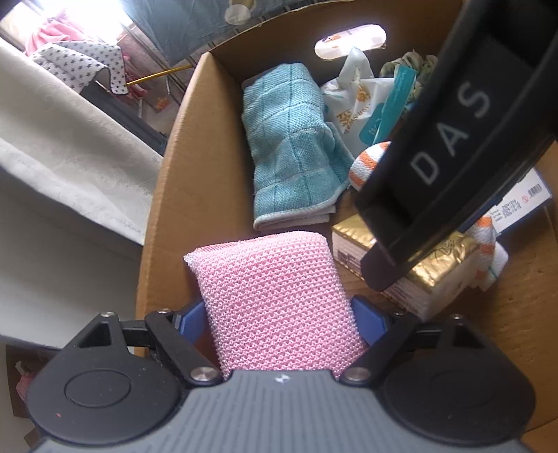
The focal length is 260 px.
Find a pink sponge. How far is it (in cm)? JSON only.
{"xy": [276, 300], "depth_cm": 12.2}
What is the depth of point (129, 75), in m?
1.10
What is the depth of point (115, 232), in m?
0.39
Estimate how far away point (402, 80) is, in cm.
16.0
